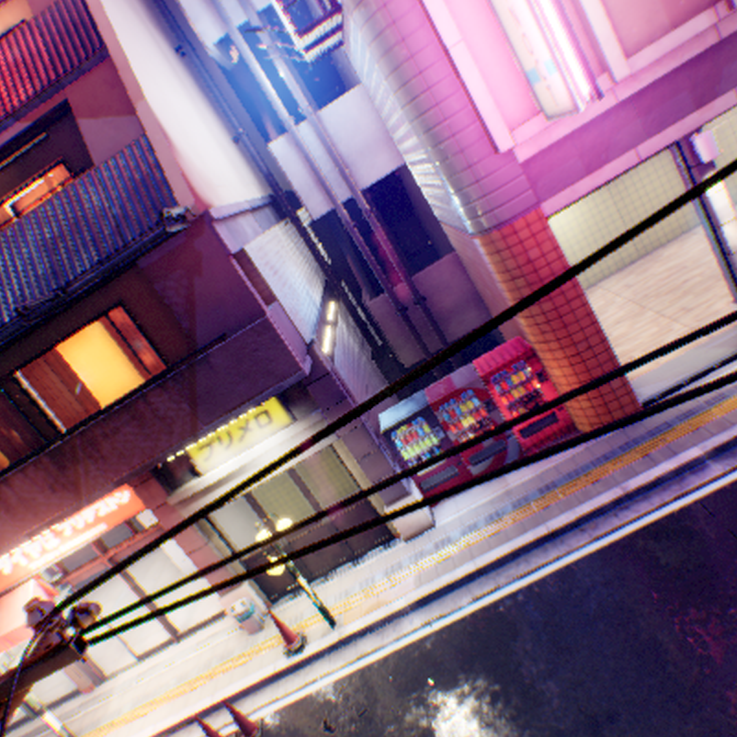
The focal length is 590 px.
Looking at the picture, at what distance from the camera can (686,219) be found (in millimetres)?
17441

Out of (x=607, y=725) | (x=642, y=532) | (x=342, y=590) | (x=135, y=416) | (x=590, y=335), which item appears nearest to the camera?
(x=607, y=725)

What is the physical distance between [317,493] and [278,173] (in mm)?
12398

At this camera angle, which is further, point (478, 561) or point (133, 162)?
point (478, 561)

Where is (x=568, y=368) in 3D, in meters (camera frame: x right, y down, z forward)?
(3.72, -0.01, 11.00)

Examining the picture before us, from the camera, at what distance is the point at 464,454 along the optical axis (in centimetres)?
1201

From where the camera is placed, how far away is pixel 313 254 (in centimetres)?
1656

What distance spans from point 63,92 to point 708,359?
42.8 ft

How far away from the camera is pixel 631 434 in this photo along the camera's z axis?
10.9m

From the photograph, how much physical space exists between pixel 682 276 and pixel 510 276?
735 centimetres

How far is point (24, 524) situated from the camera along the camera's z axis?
10.5 m

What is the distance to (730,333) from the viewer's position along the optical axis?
470 inches

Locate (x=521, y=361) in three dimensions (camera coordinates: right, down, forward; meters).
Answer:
(2.99, -0.16, 11.58)

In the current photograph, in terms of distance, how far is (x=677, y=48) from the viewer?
360 inches

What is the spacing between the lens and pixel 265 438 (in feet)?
36.6

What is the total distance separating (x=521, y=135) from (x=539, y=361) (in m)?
4.27

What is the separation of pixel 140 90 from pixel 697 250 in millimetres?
14383

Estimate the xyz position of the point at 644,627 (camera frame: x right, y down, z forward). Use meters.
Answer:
(3.58, 3.36, 7.78)

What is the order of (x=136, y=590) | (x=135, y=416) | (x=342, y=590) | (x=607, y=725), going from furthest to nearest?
(x=136, y=590)
(x=342, y=590)
(x=135, y=416)
(x=607, y=725)

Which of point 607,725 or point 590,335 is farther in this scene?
point 590,335

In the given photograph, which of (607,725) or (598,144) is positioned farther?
(598,144)

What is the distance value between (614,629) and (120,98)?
1123 cm

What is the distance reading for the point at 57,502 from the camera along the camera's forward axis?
34.2ft
